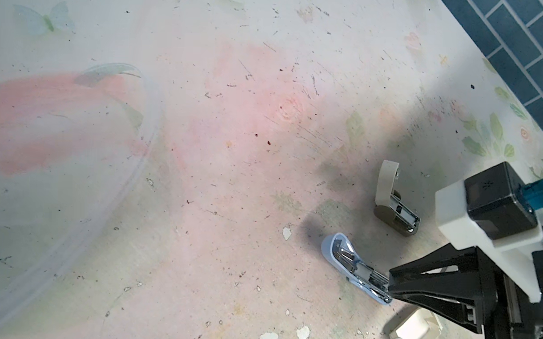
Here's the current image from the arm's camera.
1. Checking: how far is pixel (374, 328) from my camera right now in metres? Just the number.
0.295
2. Which has more distance from the camera: pixel (189, 233) or pixel (495, 54)?
pixel (495, 54)
3. Which is nearer to the camera, would you say: pixel (64, 265) or pixel (200, 90)?
pixel (64, 265)
4. I need the actual distance from pixel (64, 265) to pixel (396, 336), not the on-screen one. (Unit: metres) Just the number.
0.309
5. Who's closer to the camera, pixel (482, 145) or pixel (396, 336)?
pixel (396, 336)
